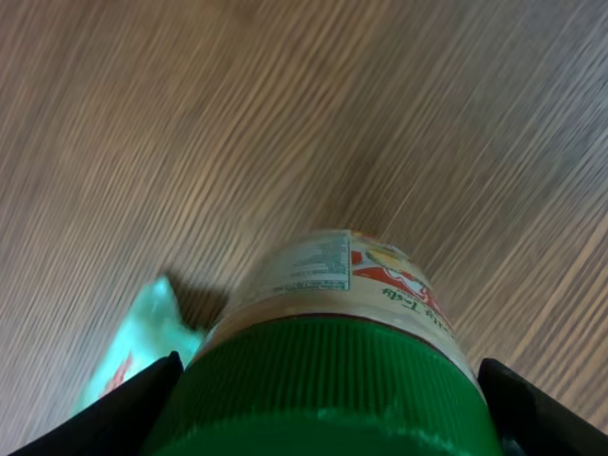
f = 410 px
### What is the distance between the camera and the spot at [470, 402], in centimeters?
Somewhere near 6.8 cm.

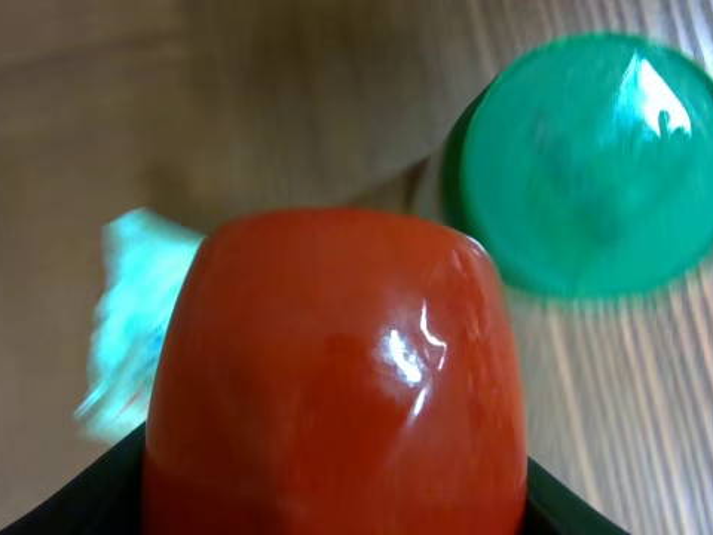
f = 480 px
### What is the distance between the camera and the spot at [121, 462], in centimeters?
Somewhere near 7.0 cm.

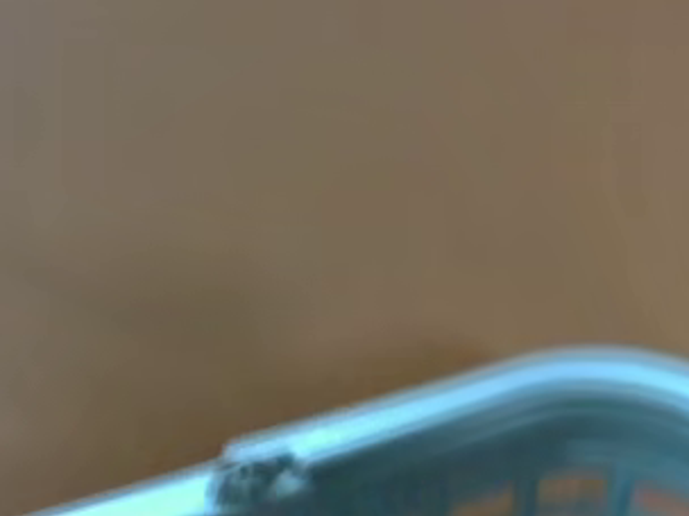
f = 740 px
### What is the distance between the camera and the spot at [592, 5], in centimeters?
Somewhere near 35.4 cm.

